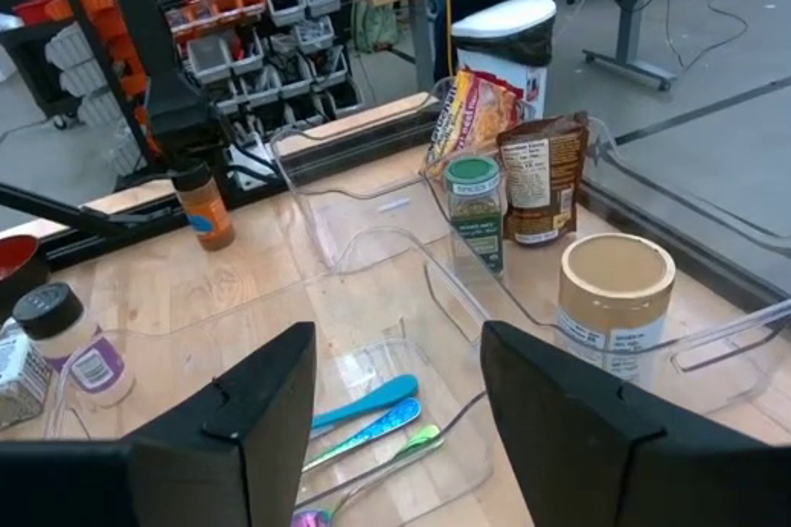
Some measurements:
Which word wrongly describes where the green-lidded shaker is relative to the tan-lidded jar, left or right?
right

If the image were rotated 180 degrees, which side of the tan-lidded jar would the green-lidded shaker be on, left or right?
right

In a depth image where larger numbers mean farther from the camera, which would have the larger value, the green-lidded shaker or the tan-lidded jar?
the green-lidded shaker

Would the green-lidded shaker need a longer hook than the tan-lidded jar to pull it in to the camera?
yes

